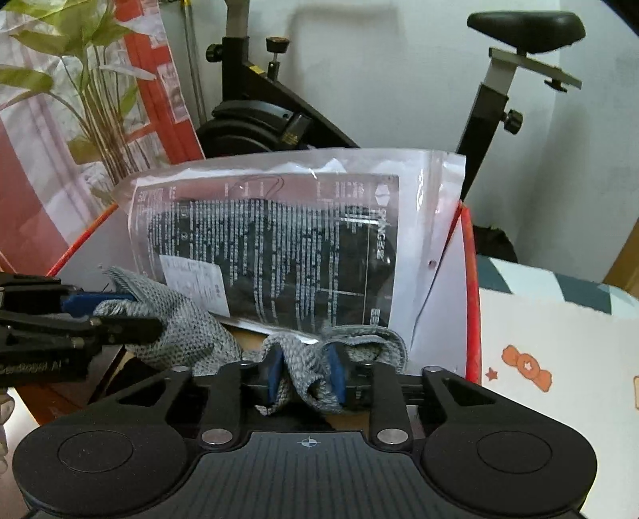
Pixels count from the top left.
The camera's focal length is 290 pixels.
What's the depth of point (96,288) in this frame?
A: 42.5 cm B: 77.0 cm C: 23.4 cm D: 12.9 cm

C: 23.4 cm

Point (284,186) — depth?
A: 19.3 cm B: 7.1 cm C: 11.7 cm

A: 19.3 cm

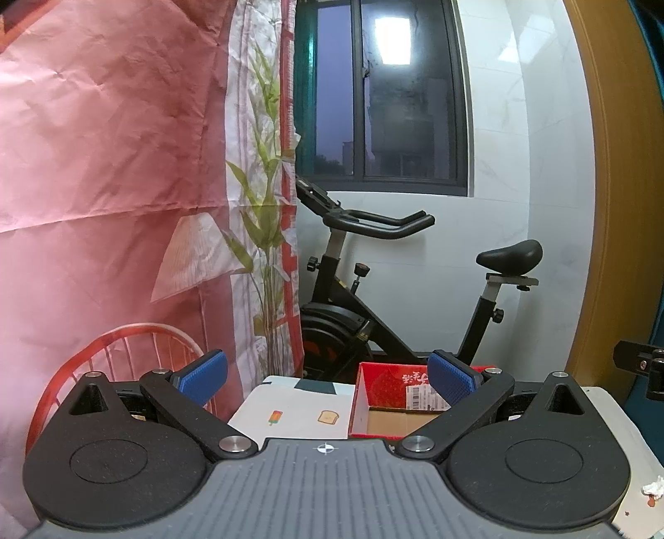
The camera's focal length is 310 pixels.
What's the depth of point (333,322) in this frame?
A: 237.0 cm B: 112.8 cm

B: 112.8 cm

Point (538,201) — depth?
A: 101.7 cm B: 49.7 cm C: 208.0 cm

A: 101.7 cm

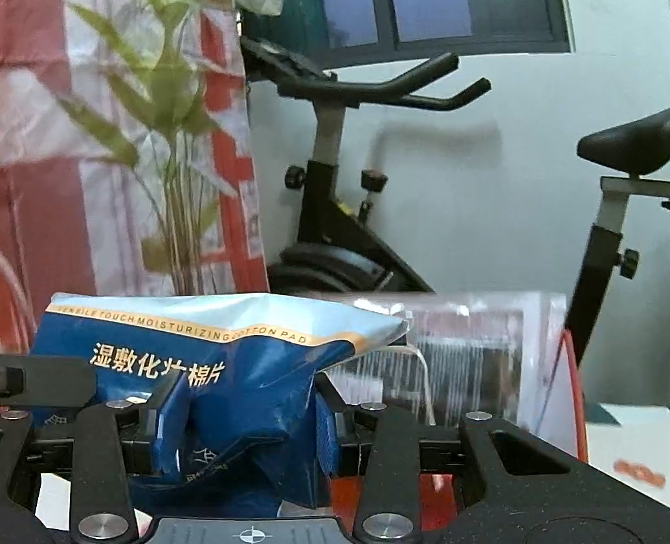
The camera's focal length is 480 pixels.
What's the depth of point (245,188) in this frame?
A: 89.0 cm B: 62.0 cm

A: 89.0 cm

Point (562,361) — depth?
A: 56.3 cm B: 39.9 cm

B: 39.9 cm

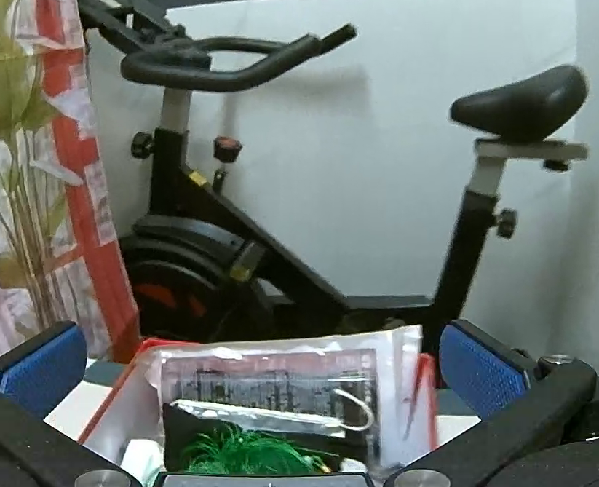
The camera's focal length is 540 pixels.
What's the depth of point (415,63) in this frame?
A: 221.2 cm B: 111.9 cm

B: 111.9 cm

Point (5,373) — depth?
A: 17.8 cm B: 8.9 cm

B: 8.9 cm

